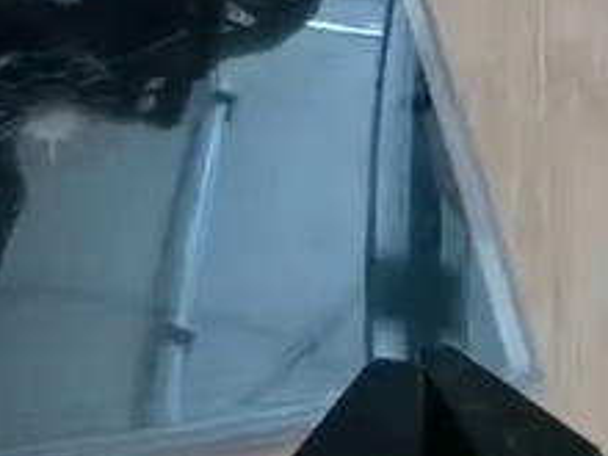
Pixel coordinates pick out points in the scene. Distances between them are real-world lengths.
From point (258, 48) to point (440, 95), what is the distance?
0.04 meters

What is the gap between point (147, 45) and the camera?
18.1 centimetres

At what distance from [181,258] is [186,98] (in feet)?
0.11

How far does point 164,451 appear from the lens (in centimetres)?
14.6

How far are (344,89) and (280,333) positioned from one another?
2.19 inches

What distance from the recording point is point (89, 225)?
0.530 ft

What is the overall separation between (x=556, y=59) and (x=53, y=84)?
0.356ft

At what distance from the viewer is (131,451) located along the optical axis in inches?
5.73

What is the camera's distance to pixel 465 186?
7.08 inches

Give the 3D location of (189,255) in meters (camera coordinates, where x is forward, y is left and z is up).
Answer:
(0.162, 0.021, -0.005)

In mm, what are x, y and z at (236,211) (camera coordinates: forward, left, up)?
(168, 13, 3)

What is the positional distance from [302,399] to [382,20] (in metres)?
0.09

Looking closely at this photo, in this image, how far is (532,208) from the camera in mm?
180

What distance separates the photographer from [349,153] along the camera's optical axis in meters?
0.18

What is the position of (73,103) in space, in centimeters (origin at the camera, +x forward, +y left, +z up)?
(17.2, 4.4, 2.4)

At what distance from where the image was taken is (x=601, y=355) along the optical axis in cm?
16.8

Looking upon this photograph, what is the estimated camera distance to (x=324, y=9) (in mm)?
193

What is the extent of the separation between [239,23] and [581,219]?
8.2 cm
